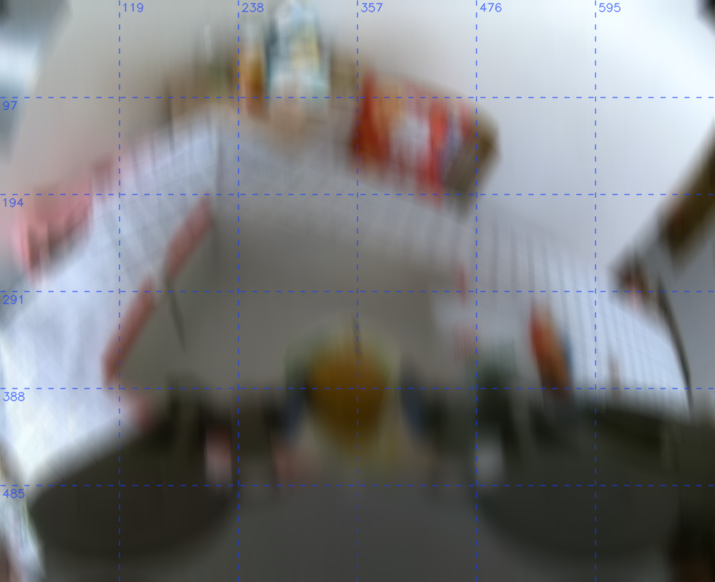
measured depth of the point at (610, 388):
41.3 cm
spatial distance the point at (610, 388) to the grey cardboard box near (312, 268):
49.8 cm
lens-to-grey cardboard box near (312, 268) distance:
36.1 cm
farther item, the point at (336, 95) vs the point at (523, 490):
The point at (336, 95)
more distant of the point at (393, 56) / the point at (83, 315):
The point at (393, 56)
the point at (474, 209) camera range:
122.0 cm
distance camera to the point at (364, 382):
13.2 cm
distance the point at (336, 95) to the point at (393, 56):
32.1 cm
